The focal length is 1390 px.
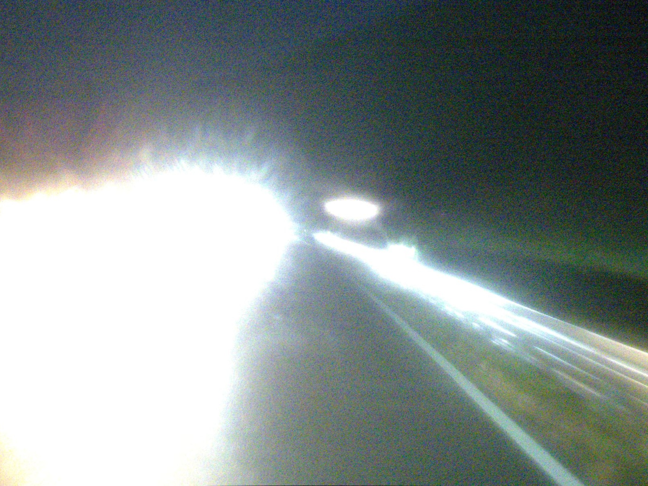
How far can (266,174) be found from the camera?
7868 centimetres

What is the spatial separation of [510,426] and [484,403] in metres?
1.21

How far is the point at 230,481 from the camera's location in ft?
27.0

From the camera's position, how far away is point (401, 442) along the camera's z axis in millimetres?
9847

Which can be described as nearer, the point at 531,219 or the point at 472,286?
the point at 472,286

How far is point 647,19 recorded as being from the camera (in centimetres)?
3321

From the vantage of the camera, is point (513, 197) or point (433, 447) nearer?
point (433, 447)

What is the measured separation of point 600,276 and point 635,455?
448 inches

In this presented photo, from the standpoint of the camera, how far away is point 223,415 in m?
11.0

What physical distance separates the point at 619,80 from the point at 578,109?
7.41 ft

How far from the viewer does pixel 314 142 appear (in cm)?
7867

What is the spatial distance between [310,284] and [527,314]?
56.6 meters

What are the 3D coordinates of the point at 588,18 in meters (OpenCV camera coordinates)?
(7.20, -6.06, 37.73)

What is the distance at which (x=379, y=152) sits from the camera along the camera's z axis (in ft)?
258

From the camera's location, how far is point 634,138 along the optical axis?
29776 mm

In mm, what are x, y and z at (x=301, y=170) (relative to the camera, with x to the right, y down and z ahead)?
(-1289, -4096, 78726)

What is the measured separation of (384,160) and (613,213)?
50787 millimetres

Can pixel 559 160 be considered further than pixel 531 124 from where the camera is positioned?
No

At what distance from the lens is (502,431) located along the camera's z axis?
10392mm

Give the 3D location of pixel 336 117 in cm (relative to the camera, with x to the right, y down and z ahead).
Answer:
(70, -705, 7853)

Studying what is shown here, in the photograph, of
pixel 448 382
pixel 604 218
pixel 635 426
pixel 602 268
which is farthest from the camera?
pixel 604 218

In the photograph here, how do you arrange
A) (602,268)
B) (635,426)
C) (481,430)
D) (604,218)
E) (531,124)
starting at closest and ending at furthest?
(635,426), (481,430), (602,268), (604,218), (531,124)

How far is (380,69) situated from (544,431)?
68783 millimetres
